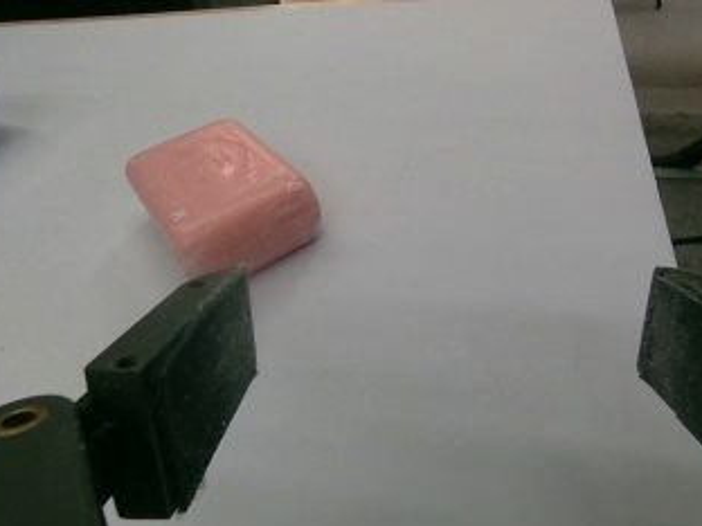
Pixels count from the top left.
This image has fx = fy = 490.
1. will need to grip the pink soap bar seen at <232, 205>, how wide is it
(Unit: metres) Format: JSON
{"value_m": 0.048}
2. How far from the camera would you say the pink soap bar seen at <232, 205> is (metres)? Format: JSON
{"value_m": 0.167}
